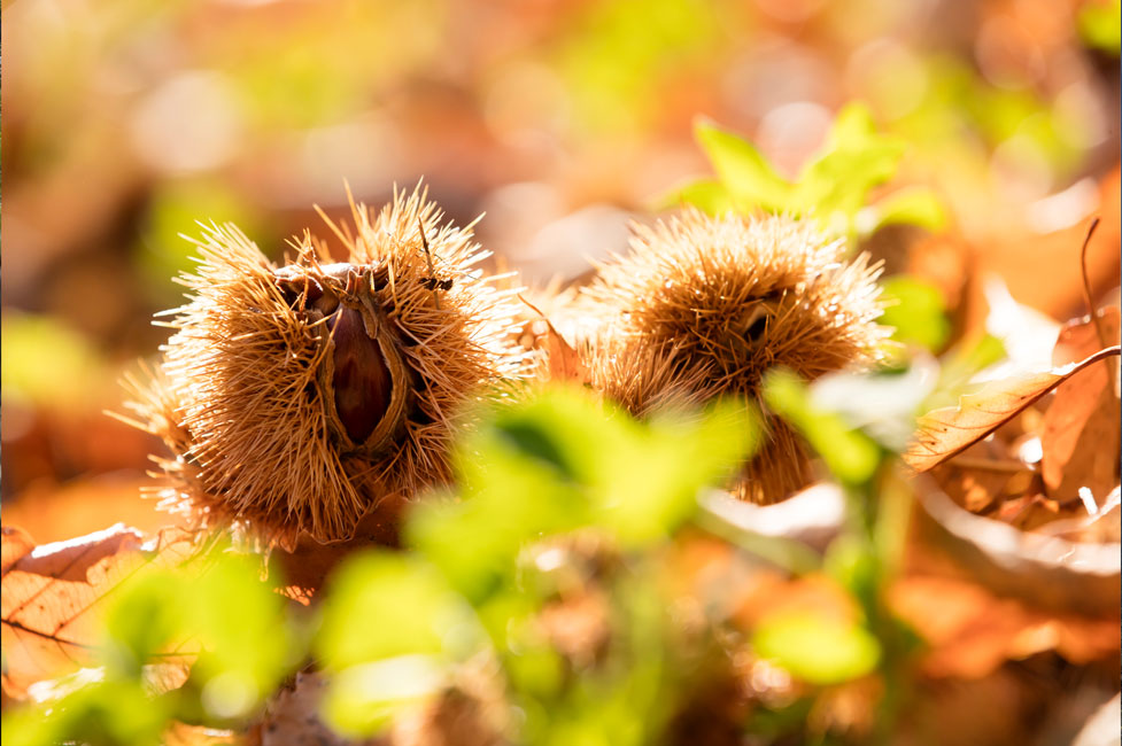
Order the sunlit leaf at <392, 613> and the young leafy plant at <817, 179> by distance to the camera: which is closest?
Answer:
The sunlit leaf
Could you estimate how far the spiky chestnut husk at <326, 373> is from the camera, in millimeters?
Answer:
About 264 millimeters
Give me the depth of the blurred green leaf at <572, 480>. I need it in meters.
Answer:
About 0.188 meters
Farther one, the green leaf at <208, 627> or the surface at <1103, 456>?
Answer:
The surface at <1103, 456>
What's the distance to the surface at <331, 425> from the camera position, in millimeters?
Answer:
About 267 millimeters
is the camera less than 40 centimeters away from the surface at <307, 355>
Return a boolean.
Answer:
True
